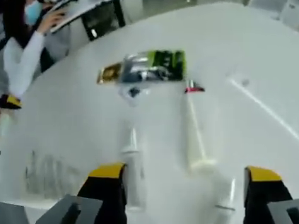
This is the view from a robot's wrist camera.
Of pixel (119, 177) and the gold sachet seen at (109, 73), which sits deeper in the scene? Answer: The gold sachet seen at (109, 73).
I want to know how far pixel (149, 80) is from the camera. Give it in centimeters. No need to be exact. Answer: 31 cm.
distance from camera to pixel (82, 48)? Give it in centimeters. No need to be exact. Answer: 49 cm.
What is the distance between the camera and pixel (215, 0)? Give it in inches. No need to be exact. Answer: 72 in.
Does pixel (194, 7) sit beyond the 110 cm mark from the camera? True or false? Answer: False.
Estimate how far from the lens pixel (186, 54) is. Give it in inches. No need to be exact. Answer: 14 in.
